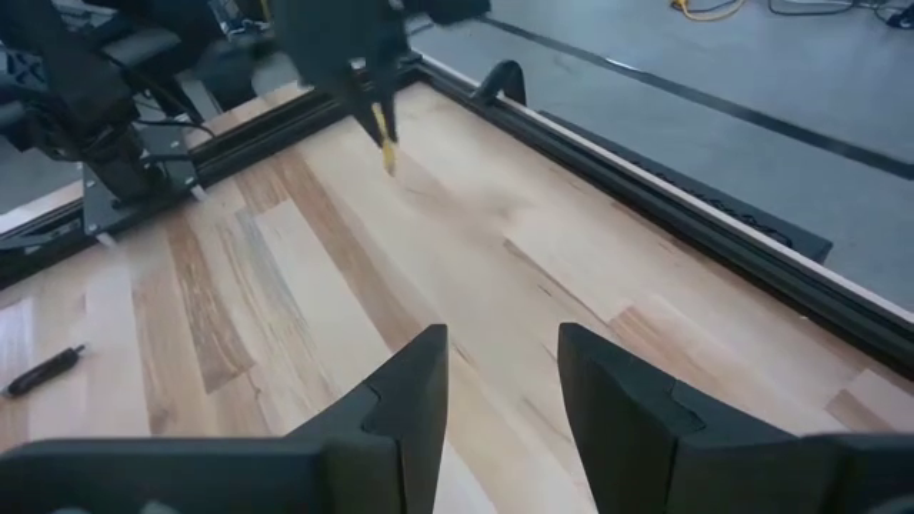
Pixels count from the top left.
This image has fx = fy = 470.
Q1. The pen at pixel 62,363 sideways from the fingers: how far?
A) right: 0.345 meters
B) left: 0.345 meters
A1. B

Q2. Side offset from my fingertips to the black frame rail at pixel 864,321?
A) left: 0.231 meters
B) right: 0.231 meters
A2. B

Q3. Along the approach vector, what's the offset from the TCP to the black frame rail at pixel 864,321?
A) 0.147 meters
B) 0.076 meters
A3. A

Q4. Along the gripper's forward direction, how far do the fingertips have left to the pen at pixel 62,363?
A) 0.361 meters
B) 0.154 meters
C) 0.553 meters
D) 0.235 meters
A4. D

Q5. How big a vertical shift, in the gripper's own frame, aims the gripper at the pen at pixel 62,363?
A) up: 0.162 meters
B) down: 0.162 meters
A5. B

